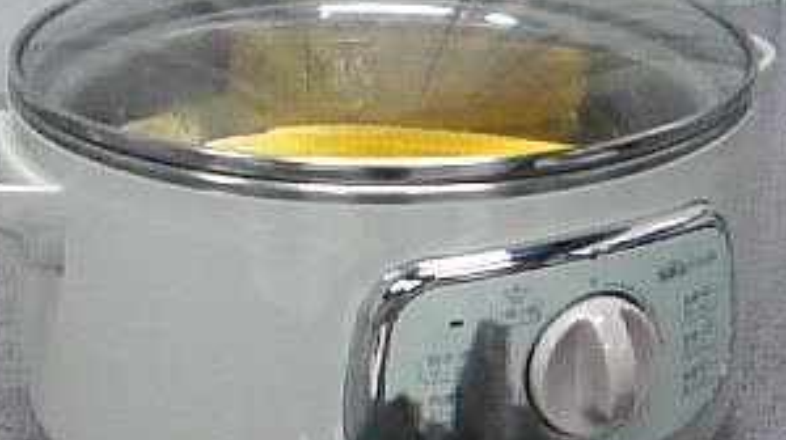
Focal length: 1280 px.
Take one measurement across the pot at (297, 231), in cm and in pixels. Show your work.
Physical size: about 25.7 cm
Edge pixels: (37, 414), (765, 43)
Size in pixels = sqrt((765 - 37)^2 + (414 - 43)^2) = 817 px
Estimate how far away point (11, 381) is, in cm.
48.9
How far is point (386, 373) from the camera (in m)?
0.328
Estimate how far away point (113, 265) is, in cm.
34.6
